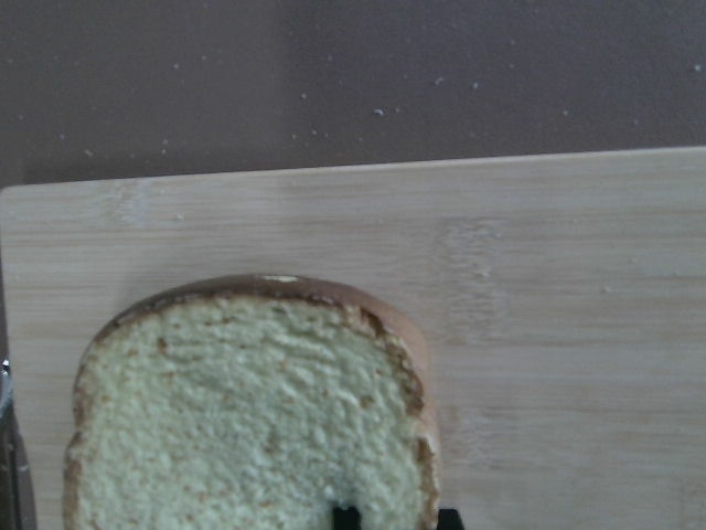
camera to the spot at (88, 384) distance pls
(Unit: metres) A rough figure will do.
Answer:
Estimated at 0.15 m.
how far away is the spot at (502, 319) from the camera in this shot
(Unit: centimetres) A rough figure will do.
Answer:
I'd say 15 cm.
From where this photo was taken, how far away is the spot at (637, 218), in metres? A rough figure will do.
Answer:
Roughly 0.14 m from the viewpoint.
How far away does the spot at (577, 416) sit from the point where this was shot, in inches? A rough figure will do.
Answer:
6 in or so.
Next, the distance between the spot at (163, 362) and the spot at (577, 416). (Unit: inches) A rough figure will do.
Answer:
The distance is about 5 in.
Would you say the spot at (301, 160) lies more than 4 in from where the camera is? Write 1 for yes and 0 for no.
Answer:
1
